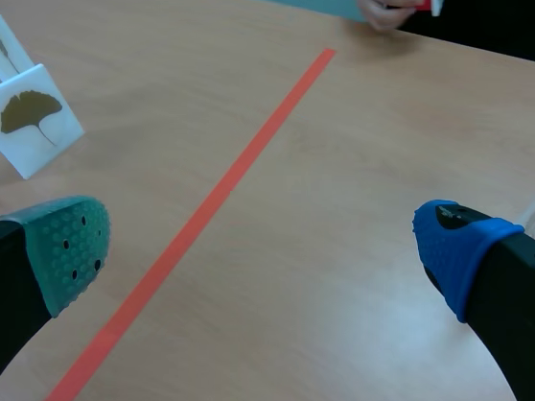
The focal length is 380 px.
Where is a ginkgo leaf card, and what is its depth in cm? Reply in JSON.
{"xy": [31, 119], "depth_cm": 40.8}
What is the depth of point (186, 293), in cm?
34.8
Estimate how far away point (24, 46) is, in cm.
59.5
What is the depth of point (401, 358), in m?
0.31
